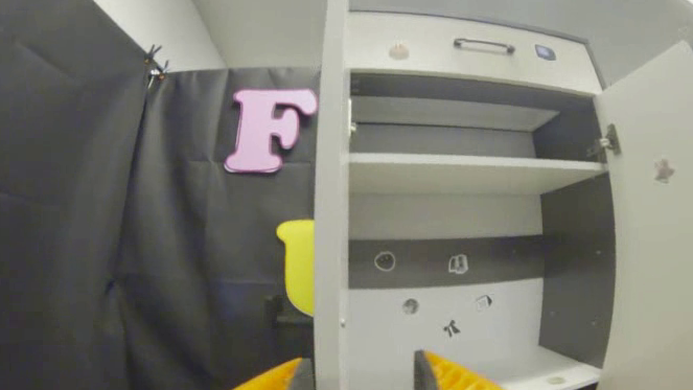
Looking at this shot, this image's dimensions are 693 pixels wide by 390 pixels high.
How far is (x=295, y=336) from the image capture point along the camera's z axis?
826 millimetres

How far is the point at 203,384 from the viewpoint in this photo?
2.461 ft

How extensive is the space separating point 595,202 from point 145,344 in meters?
1.197

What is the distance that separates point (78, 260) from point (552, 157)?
53.01 inches

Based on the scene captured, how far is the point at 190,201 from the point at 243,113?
355mm

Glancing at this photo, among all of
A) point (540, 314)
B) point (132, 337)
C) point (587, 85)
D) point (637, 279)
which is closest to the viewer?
point (637, 279)

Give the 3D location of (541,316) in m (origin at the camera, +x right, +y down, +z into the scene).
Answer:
(0.458, 0.328, 0.644)

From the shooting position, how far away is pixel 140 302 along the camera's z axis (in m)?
0.796

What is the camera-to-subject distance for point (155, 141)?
0.937m

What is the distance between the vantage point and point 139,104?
0.998m

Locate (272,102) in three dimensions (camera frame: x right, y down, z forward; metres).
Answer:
(-0.243, -0.338, 1.031)

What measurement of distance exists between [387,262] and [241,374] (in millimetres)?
577

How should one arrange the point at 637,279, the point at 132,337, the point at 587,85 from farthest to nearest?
the point at 132,337 → the point at 587,85 → the point at 637,279

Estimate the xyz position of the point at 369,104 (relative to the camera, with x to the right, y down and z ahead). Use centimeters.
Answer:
(3.9, -17.9, 55.9)

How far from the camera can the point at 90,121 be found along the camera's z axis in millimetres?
928

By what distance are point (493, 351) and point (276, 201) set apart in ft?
2.340

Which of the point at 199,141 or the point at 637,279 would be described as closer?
the point at 637,279

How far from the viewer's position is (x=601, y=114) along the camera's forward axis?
0.475 metres

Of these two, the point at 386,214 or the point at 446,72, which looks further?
the point at 386,214

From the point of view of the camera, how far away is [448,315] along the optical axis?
615 millimetres

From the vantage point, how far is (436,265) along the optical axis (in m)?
0.632

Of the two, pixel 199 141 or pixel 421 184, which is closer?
pixel 421 184

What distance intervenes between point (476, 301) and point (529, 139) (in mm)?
449
